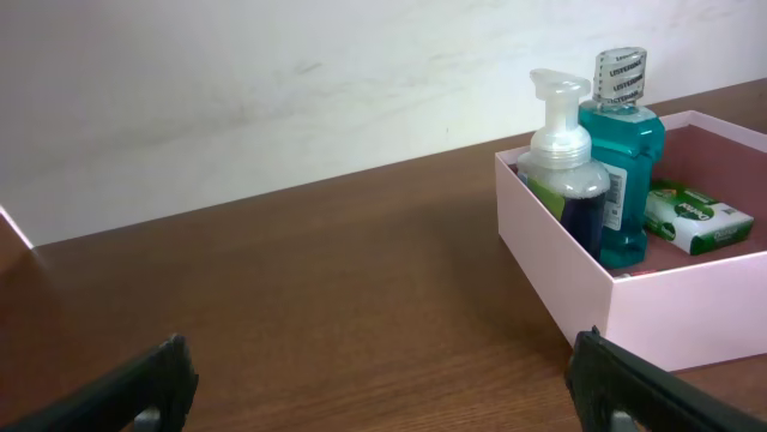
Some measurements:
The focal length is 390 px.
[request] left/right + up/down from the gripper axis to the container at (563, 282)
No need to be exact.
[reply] In the tool frame, pointing the fingers straight at the container at (563, 282) calls for a shift of 12 cm right and 9 cm down.
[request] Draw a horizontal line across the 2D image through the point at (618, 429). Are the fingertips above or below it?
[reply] The fingertips appear above the point at (618, 429) in the 2D image.
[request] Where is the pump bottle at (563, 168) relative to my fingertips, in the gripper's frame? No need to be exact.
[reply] It's 13 cm right, 2 cm down and 20 cm forward.
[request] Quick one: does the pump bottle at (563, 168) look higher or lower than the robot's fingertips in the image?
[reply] The pump bottle at (563, 168) is higher in the image.
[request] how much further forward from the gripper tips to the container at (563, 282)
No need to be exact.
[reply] 15 cm ahead.
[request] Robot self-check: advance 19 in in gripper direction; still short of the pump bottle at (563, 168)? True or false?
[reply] false
